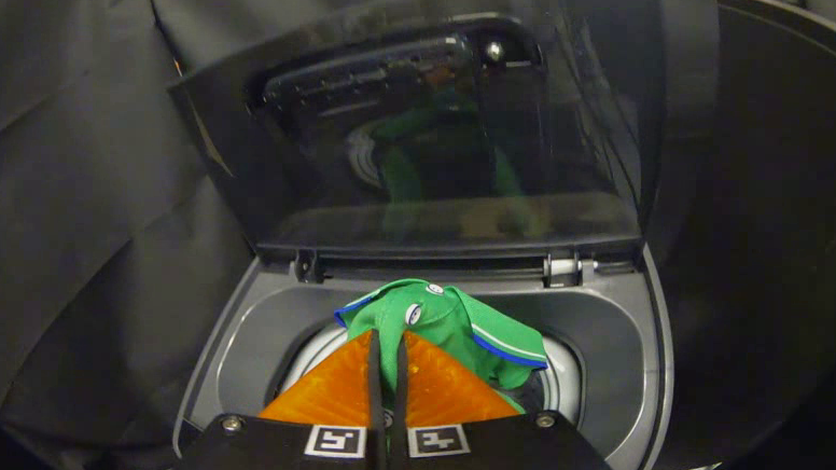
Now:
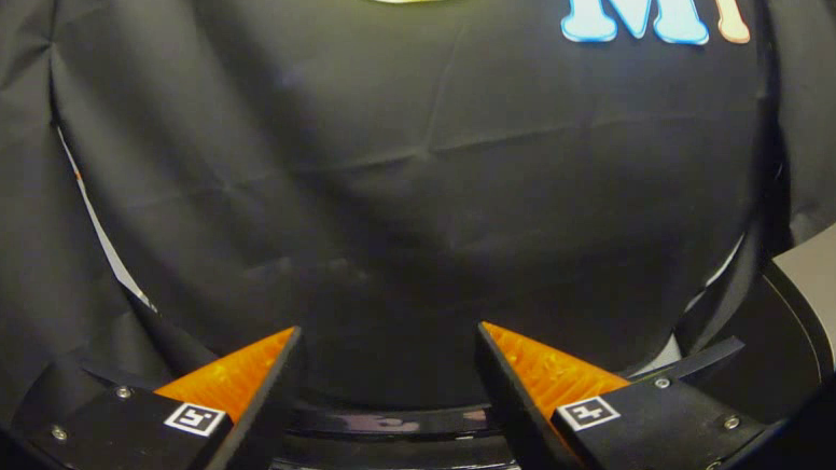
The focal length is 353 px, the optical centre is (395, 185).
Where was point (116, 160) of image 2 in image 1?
[212, 46]
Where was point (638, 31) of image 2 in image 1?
out of view
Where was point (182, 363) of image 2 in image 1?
[262, 227]
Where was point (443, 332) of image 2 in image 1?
hidden
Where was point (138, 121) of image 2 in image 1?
[229, 15]
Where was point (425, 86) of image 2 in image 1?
out of view
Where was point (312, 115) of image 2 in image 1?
out of view
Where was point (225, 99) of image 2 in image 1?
out of view
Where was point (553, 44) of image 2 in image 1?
out of view
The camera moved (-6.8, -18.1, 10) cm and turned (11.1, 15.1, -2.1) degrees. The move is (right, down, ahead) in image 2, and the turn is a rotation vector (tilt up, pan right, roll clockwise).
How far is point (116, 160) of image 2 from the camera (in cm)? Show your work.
In image 1: (212, 46)
Lens distortion: too large to triangulate
Depth by eye ≈ 42.6 cm
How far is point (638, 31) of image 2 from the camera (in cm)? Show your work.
In image 1: out of view, so can't triangulate
Depth by eye ≈ 48.5 cm
